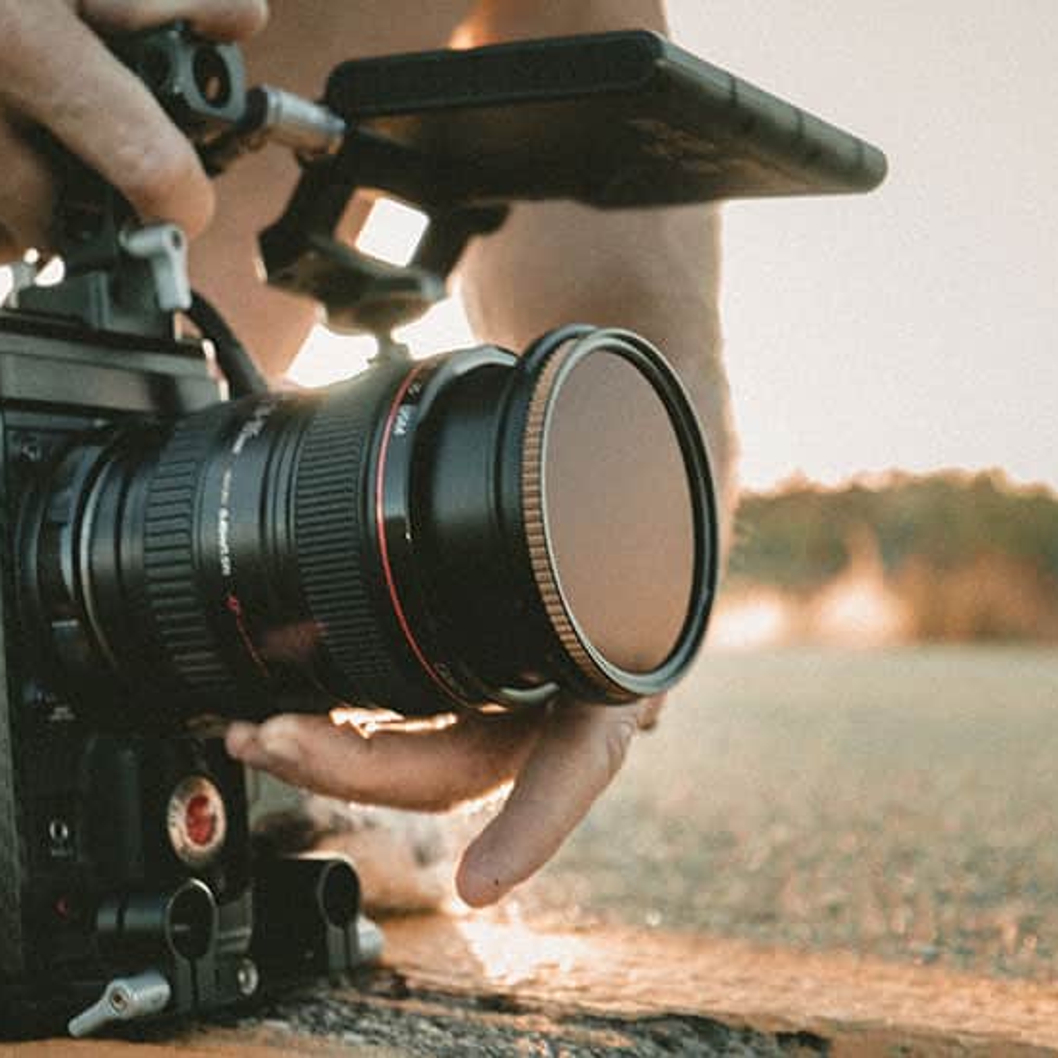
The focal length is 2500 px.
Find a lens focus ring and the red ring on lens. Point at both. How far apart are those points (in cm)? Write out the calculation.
Lens focus ring: at (345, 539), depth ≈ 55.5 cm
Red ring on lens: at (387, 547), depth ≈ 54.8 cm
Gap across the image ≈ 0.9 cm
Depth gap = 55.5 − 54.8 = 0.7 cm
Distance = √(gap across the image² + depth gap²) = √(0.9² + 0.7²) = 1.1 cm
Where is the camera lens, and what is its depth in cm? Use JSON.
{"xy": [391, 541], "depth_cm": 54.7}
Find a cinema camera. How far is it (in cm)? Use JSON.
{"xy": [137, 564], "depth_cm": 58.3}
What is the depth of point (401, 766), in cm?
58.9
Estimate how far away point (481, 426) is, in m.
0.54
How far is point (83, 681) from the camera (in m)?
0.59
